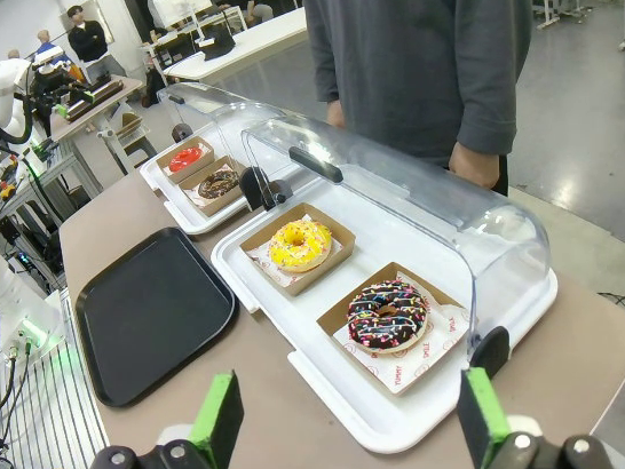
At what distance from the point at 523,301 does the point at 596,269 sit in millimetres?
1257

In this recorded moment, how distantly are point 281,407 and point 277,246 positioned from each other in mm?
237

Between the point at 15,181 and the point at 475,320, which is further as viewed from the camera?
the point at 15,181

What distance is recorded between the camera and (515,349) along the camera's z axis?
0.405m

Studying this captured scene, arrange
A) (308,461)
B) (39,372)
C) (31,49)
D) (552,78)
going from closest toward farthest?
(308,461), (39,372), (552,78), (31,49)

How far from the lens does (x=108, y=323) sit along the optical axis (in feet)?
2.152

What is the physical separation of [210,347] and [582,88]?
110.84 inches

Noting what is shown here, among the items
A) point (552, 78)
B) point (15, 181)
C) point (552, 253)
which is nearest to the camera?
point (552, 253)

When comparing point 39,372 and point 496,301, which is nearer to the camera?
point 496,301

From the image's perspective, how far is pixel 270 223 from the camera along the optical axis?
660mm

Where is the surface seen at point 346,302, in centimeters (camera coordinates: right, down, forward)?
(4.0, 8.2, 49.3)

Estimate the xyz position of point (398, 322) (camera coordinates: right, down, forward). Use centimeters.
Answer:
(9.4, 9.5, 43.7)

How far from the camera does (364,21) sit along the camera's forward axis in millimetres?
568

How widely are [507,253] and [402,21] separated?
388 millimetres

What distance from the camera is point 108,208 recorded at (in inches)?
38.36

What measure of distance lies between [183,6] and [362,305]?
374.0cm

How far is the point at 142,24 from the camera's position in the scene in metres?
5.028

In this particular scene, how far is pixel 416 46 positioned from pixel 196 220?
1.633ft

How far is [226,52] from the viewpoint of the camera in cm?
176.0

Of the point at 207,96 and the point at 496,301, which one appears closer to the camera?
the point at 496,301

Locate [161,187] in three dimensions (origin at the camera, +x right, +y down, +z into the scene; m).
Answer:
(-0.350, -0.112, 0.916)

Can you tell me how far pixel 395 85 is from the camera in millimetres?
597

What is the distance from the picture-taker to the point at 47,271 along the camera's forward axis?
7.102 feet
